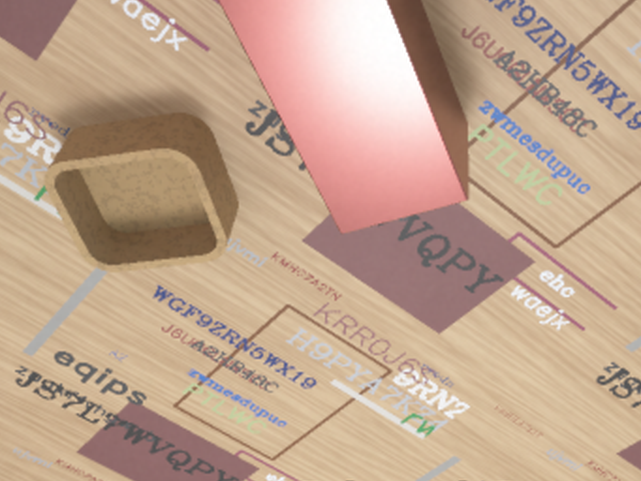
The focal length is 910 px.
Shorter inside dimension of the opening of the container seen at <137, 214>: 6 cm
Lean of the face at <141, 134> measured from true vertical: 0°
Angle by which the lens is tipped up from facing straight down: 40°
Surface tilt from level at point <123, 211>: 0°
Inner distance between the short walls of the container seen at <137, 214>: 7 cm
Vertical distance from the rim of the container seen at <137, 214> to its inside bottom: 3 cm
